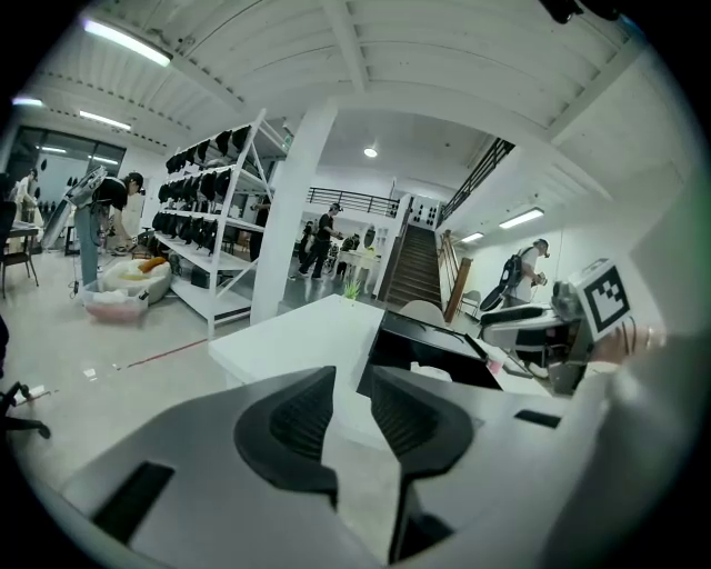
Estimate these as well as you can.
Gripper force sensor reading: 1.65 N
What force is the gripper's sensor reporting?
The gripper's force sensor is reporting 1.65 N.
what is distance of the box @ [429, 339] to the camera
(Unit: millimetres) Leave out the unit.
333
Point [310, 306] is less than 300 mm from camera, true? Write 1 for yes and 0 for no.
0
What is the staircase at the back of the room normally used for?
It is used for walking up and down between floors.
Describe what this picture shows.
A fisheye view from a gripper shows a bright white room with a table, shelves of dark items, a staircase and several people standing and working.
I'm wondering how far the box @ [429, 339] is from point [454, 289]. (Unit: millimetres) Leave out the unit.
3111
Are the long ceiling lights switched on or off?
The long ceiling lights are switched on.
